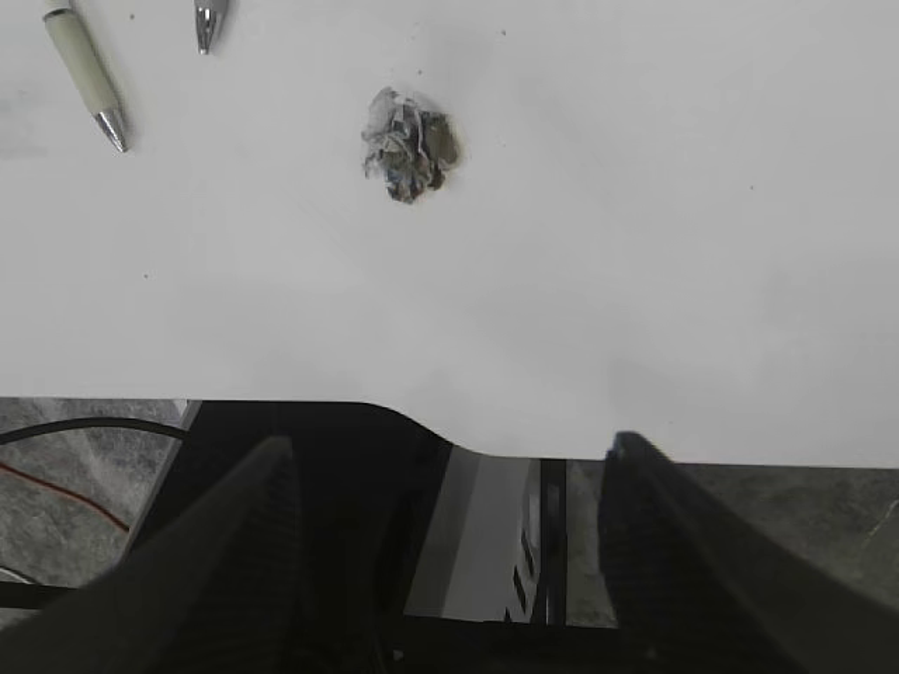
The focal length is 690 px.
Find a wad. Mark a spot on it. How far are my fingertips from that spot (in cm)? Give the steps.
Where the fingertips would meet: pixel (445, 454), depth ≈ 12.1 cm
Wad: pixel (409, 145), depth ≈ 24.5 cm
Forward = object depth - fingertip depth = 24.5 - 12.1 = 12.4 cm
Right of the fingertips ≈ -1.4 cm
Down from the fingertips ≈ -8.4 cm
Straight-line distance = sqrt(forward^2 + right^2 + down^2) = sqrt(12.4^2 + (-1.4)^2 + (-8.4)^2) = 15.0 cm
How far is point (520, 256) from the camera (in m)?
0.274
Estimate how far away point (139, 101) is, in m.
0.280
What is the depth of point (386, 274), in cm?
28.5
